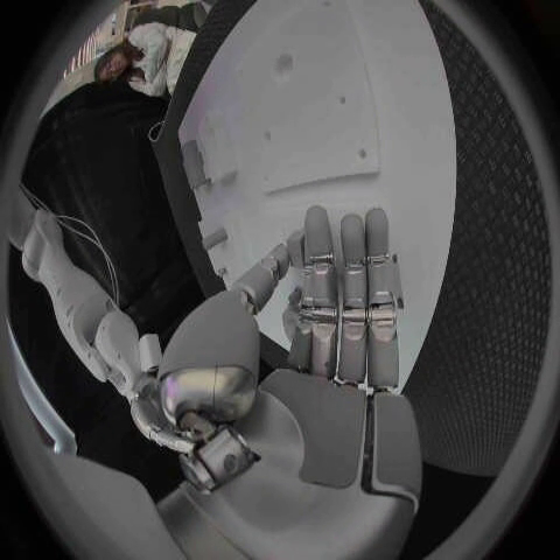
i need the depth for point (x=174, y=201) 41.6 cm.
What's the distance between point (x=266, y=149) and point (x=287, y=182)? 3.3 cm.
What's the distance to point (x=230, y=121) from the camera position? 13.7 cm.
Point (x=238, y=133) from point (x=410, y=216), distance? 16.8 cm.
Distance of point (x=266, y=149) from the lens? 12.3 cm.
depth from camera for point (x=238, y=133) 13.8 cm.
Which is more close to camera, point (x=350, y=117) or point (x=287, y=182)? Point (x=350, y=117).
Estimate depth: point (x=410, y=216). 8.1 cm.
